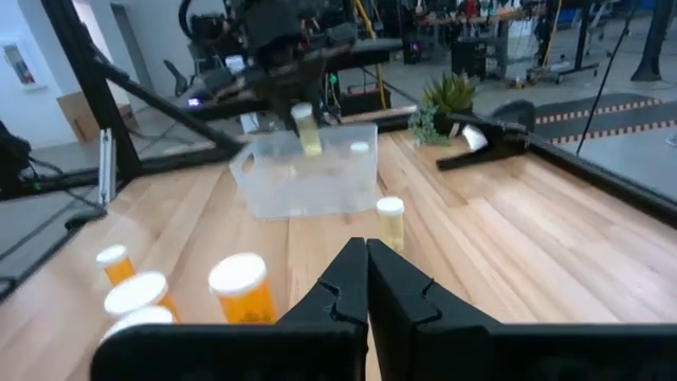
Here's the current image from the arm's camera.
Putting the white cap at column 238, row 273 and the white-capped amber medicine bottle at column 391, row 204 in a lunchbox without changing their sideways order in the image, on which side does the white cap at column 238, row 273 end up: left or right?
Left.

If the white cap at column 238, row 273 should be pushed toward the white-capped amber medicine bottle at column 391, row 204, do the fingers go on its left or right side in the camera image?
Left.

